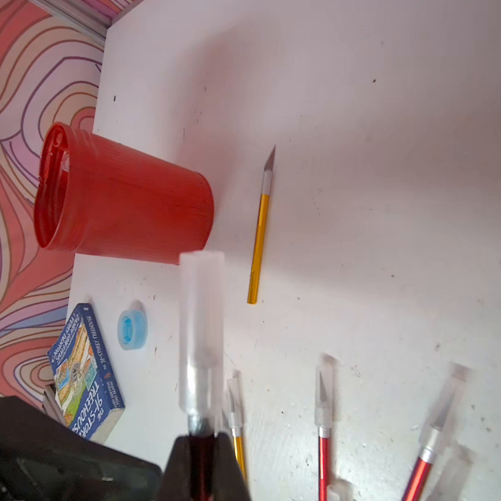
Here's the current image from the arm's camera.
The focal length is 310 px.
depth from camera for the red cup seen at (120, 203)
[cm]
Approximately 26.7 cm.
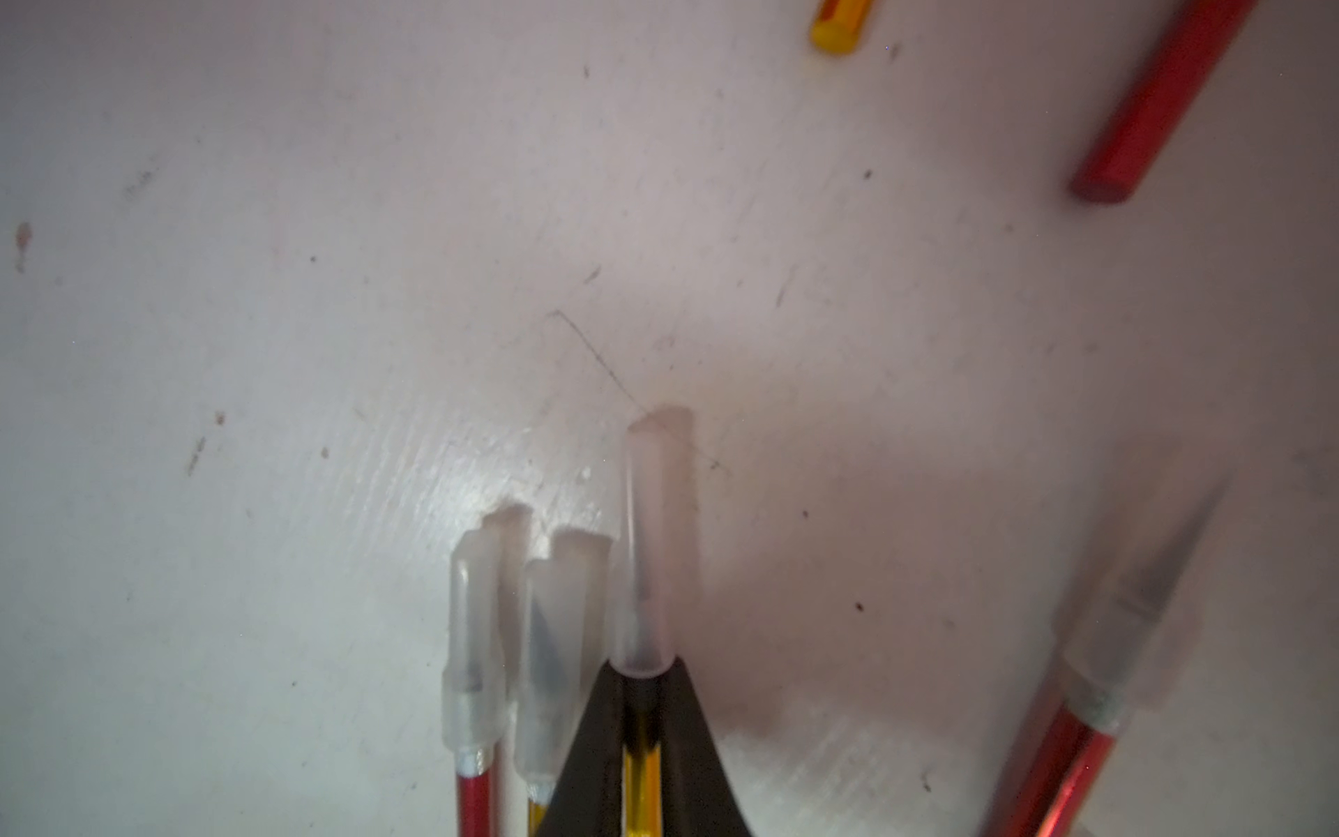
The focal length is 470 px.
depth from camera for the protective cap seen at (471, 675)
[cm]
Approximately 9.7 cm.
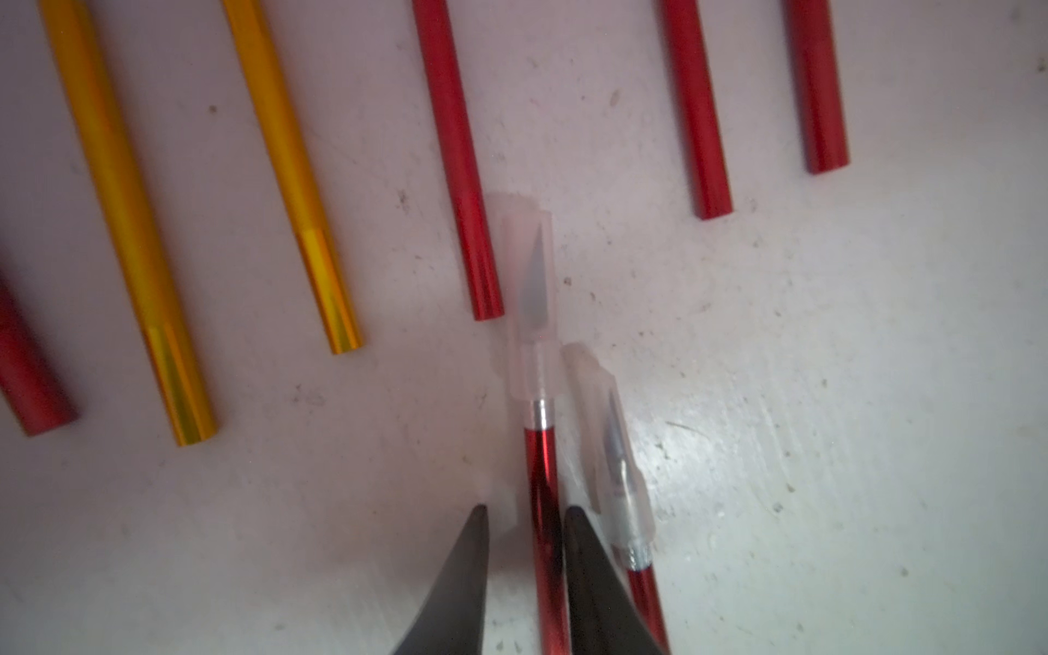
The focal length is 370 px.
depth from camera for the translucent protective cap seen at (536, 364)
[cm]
Approximately 9.1 cm.
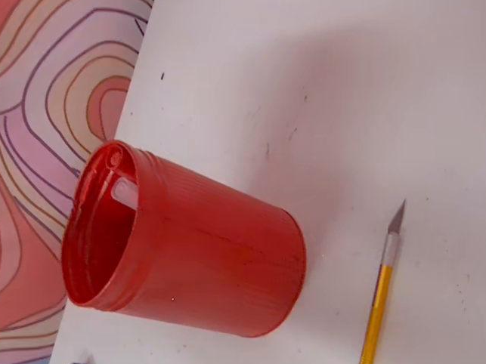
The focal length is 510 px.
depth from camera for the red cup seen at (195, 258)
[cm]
Approximately 32.3 cm.
